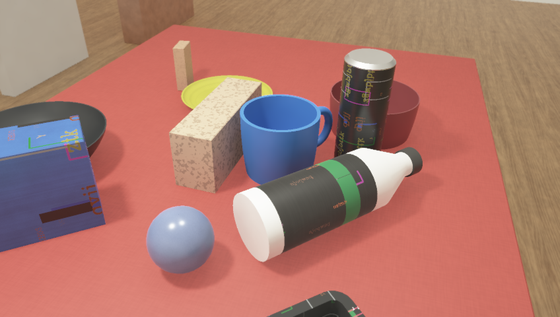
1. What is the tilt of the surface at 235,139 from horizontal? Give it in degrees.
90
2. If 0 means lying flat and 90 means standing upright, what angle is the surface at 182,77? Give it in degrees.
90
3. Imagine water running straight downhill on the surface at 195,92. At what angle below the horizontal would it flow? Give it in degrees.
22
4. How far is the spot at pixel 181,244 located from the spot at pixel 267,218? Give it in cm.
7
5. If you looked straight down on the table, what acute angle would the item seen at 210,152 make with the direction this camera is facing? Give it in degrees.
17
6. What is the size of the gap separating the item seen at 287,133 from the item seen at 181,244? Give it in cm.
10
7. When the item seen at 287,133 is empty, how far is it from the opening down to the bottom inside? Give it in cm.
7
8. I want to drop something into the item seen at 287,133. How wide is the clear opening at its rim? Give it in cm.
8
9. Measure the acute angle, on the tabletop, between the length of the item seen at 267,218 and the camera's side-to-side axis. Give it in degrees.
33
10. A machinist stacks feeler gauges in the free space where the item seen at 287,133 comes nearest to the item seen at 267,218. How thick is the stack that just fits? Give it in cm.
3
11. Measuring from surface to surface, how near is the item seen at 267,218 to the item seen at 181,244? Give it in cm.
3
